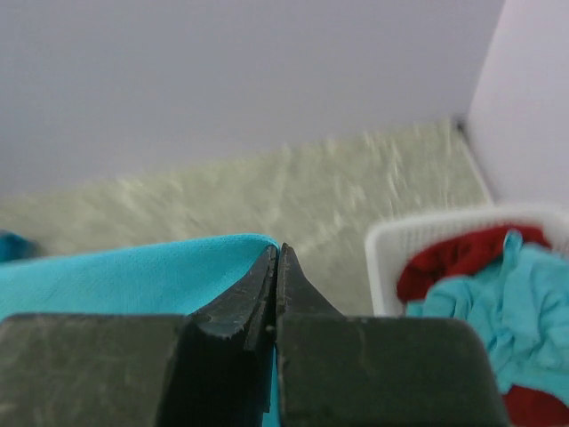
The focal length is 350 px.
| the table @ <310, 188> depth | 26 in |
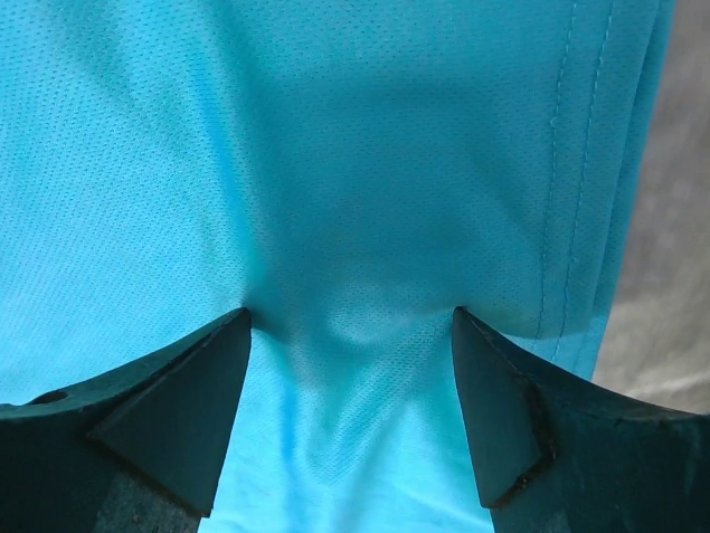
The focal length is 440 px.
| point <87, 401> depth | 3 in |
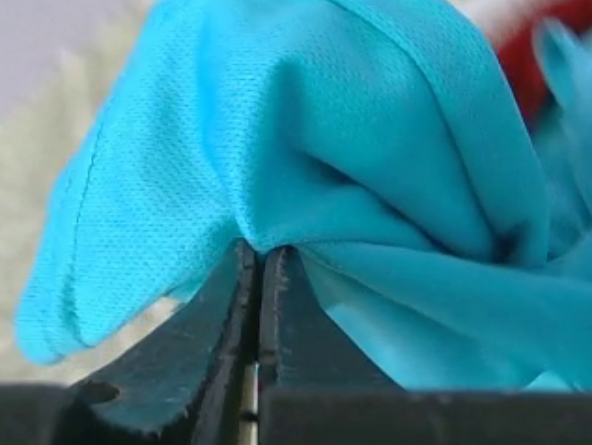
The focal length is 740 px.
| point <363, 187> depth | 6 in |
